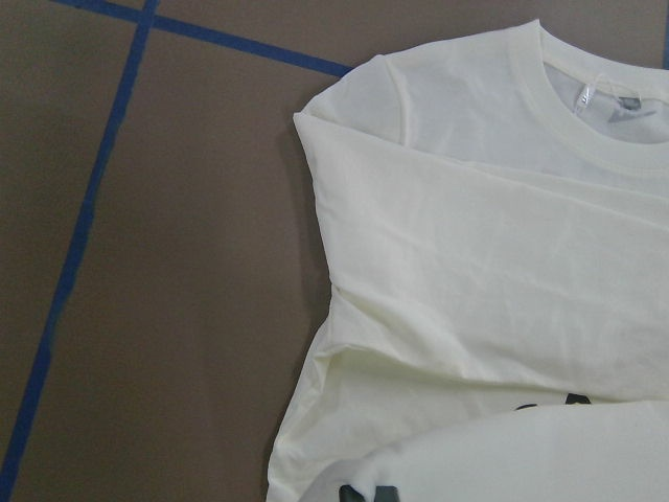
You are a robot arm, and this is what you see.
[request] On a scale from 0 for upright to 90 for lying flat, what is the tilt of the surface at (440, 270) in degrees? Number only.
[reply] 88
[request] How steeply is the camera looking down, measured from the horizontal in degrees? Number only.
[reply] 80
